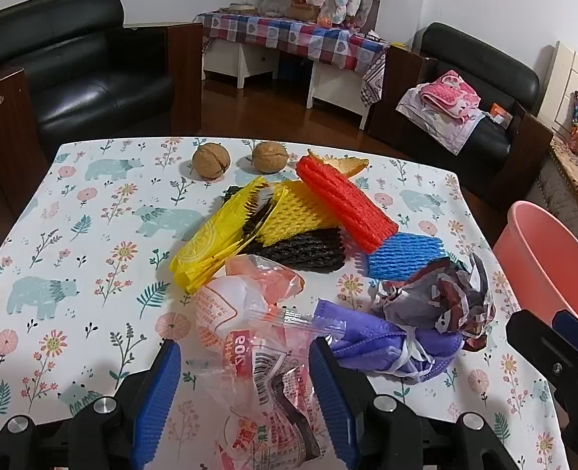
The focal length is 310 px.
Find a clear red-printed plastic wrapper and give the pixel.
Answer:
(270, 395)

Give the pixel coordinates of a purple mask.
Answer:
[381, 345]

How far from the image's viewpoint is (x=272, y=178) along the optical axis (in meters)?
0.32

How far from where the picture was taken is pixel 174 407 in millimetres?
146

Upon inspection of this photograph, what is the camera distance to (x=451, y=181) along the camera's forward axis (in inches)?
14.87

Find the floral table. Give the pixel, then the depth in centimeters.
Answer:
(58, 289), 18.2 centimeters

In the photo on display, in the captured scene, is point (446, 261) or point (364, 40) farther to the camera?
point (364, 40)

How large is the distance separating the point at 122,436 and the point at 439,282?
17.1 cm

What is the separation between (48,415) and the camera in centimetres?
11.8

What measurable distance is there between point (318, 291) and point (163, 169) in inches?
8.05

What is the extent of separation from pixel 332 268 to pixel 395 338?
3.16 inches

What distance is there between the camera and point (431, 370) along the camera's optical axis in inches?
6.84

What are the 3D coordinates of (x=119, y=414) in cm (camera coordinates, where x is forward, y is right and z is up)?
(6.1, -4.3, -4.6)

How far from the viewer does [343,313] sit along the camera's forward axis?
189 millimetres

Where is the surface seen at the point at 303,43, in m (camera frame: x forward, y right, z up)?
(1.496, 0.115, 1.067)

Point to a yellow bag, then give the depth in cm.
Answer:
[214,239], 19.4 cm

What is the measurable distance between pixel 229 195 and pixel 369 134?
1550mm

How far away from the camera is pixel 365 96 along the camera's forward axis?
4.883 feet

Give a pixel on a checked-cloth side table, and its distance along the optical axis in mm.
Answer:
[290, 37], 1514 mm

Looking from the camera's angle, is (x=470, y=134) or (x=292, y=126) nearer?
(x=470, y=134)

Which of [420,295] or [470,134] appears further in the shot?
[470,134]

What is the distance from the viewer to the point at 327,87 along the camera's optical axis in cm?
166.8
